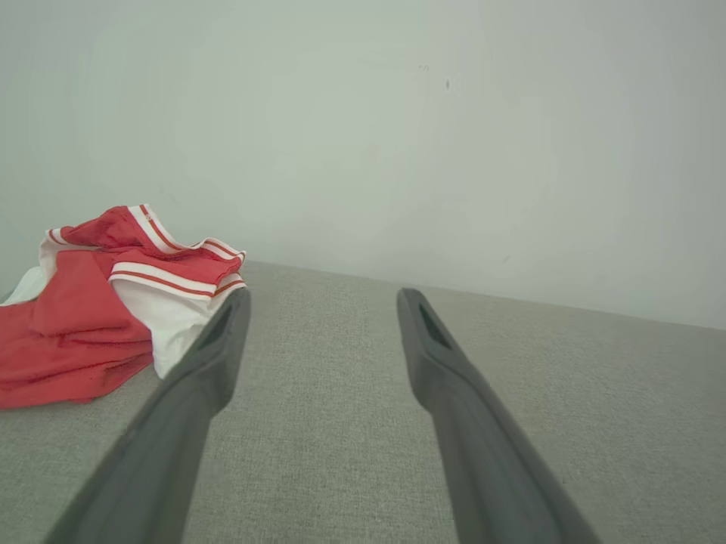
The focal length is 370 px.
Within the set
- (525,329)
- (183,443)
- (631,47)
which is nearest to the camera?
(183,443)

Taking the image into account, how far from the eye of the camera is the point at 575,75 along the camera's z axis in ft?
1.738

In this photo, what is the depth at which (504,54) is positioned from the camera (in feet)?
1.676

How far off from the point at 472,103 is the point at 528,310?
294mm

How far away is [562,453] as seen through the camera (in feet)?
0.893

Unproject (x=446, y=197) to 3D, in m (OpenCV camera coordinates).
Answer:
(0.129, -0.116, 0.592)

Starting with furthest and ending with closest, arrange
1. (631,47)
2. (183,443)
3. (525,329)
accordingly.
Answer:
1. (631,47)
2. (525,329)
3. (183,443)

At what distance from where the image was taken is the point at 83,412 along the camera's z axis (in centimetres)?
22.2

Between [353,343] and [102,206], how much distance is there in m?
0.508

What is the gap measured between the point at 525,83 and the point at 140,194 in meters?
0.599

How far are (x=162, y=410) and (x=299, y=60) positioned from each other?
536 millimetres

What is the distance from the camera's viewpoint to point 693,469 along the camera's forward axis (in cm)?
28.6

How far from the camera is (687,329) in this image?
1.731 feet

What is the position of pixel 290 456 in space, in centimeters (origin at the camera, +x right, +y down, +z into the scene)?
(-4.5, 11.4, 22.8)

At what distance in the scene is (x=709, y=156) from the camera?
594 mm

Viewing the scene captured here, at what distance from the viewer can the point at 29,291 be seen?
0.307 metres

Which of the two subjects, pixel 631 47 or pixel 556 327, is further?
pixel 631 47

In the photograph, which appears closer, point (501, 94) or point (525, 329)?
point (525, 329)

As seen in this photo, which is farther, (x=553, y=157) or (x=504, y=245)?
(x=504, y=245)

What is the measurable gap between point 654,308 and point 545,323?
0.413 metres

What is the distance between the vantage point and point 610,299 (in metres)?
0.699

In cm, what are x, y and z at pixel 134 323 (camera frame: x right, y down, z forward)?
(-15.8, 3.6, 24.2)

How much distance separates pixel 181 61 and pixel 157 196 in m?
0.206
